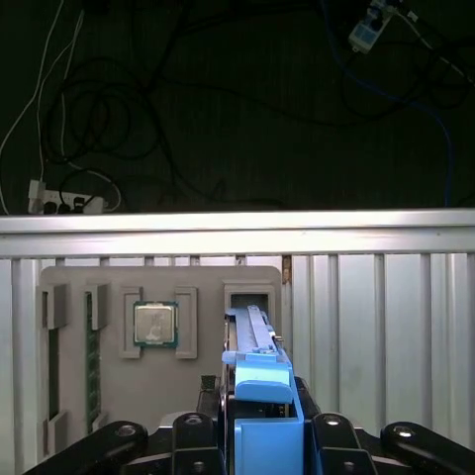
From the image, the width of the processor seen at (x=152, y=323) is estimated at 0.037 m.
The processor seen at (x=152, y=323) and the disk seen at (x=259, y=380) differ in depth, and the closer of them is the disk.
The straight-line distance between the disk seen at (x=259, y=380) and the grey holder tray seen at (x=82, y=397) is 0.260 m.
